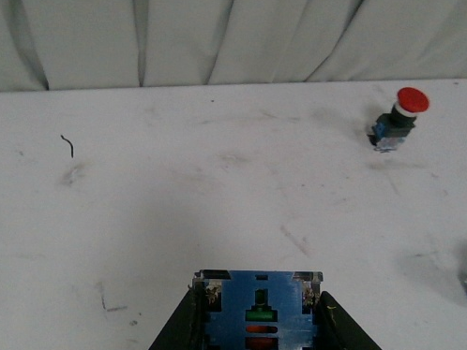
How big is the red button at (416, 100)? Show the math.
Physical size ≈ 3.4 cm
Endpoints: (399, 100), (429, 100)
Size in the image = 429 − 399 = 30 px
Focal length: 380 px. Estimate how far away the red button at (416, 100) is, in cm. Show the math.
Distance from the camera = focal length × physical size ÷ size in the image = 380 × 3.4 ÷ 30 = 43.1 cm
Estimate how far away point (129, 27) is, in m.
0.376
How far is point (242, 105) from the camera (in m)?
0.480
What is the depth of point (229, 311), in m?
0.092
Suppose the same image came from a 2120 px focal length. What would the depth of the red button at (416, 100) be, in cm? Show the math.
Distance from the camera = focal length × physical size ÷ size in the image = 2120 × 3.4 ÷ 30 = 240.3 cm
